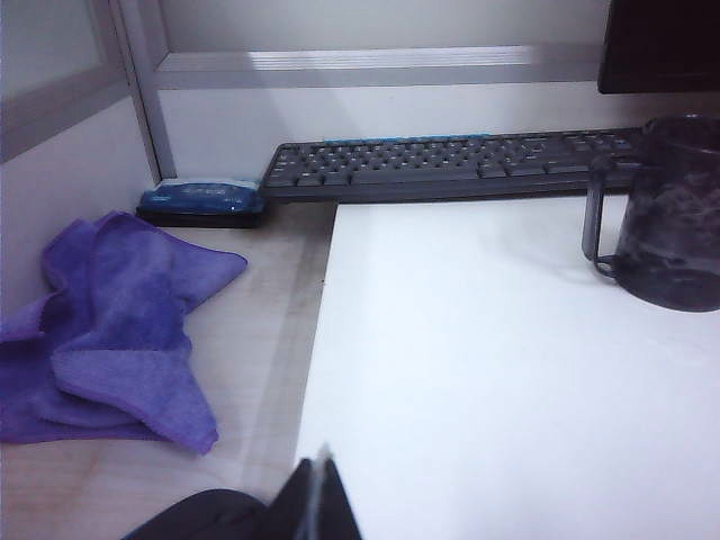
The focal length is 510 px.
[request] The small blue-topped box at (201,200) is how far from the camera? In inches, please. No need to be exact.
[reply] 21in.
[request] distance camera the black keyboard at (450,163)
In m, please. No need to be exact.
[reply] Its depth is about 0.48m.
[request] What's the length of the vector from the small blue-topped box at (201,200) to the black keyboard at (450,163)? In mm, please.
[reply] 264mm or so.
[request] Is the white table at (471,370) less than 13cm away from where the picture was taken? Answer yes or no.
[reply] no
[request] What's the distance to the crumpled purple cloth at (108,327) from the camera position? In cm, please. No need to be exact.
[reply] It's about 34cm away.
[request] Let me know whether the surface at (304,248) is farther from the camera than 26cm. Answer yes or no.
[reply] yes
